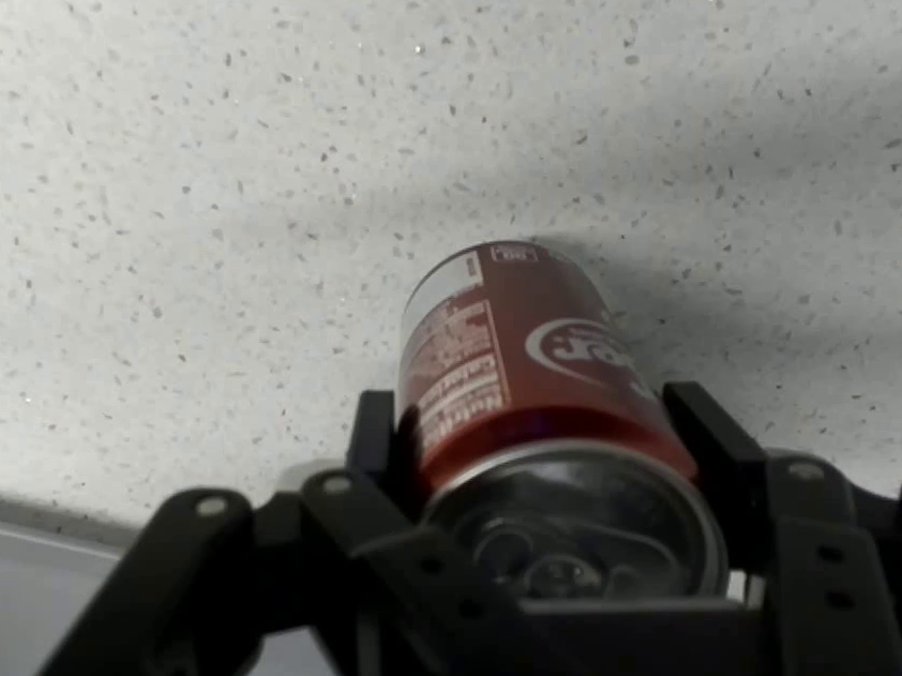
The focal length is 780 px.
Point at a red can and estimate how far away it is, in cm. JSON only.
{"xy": [556, 468], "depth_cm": 13.0}
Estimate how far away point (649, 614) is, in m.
0.09
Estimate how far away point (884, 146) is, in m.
0.21
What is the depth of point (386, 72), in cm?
21.5
